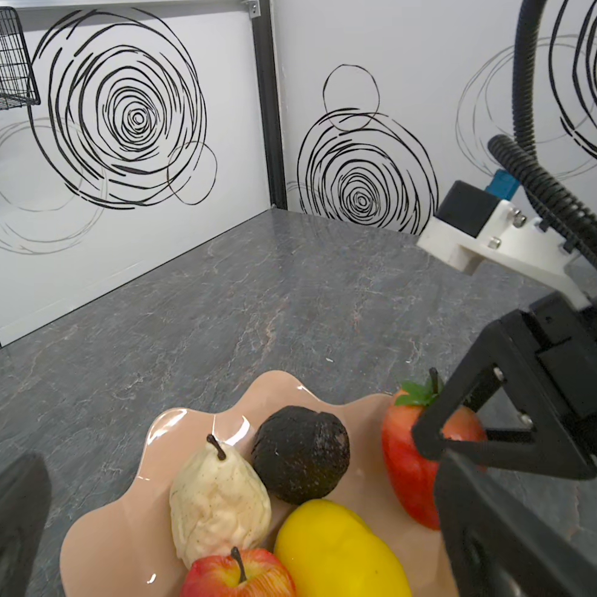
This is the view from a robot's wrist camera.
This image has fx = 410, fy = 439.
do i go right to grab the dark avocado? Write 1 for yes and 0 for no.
1
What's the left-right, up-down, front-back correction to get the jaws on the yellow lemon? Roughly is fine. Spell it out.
Right: five centimetres / down: fifteen centimetres / forward: six centimetres
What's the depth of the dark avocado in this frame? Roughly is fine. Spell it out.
Twenty-six centimetres
